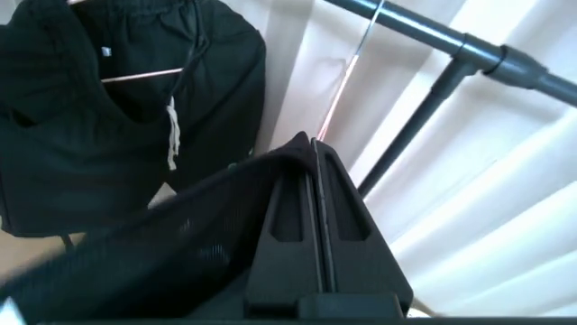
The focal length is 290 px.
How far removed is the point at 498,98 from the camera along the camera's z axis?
55.7 cm

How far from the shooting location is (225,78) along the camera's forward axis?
1.832 ft

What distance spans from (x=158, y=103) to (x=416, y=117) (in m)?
0.419

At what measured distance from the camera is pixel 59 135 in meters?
0.420

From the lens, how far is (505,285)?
94.7 cm

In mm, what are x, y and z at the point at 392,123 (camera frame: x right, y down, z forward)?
(223, -80, 612)

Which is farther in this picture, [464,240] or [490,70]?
[464,240]

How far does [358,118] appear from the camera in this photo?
644 mm

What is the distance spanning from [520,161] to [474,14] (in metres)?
0.366

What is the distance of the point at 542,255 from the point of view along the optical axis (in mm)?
812

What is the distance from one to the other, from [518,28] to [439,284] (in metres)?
0.934

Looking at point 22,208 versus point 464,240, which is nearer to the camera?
point 22,208

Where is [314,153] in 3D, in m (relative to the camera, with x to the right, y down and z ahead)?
(0.011, -0.003, 0.114)

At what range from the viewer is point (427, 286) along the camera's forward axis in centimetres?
111.9

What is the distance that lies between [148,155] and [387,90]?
48.2cm

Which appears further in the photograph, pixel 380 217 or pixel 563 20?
pixel 380 217

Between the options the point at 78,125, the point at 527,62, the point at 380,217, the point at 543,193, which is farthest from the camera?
the point at 380,217

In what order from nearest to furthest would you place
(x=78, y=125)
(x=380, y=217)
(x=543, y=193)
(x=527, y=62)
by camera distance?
(x=527, y=62), (x=78, y=125), (x=543, y=193), (x=380, y=217)

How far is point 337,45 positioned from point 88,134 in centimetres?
44.5

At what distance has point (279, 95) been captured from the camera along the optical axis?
656 millimetres

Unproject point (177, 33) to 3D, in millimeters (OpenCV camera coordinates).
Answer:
(-182, -212, 486)

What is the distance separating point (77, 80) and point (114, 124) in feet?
0.263

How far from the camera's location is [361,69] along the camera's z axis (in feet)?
1.858
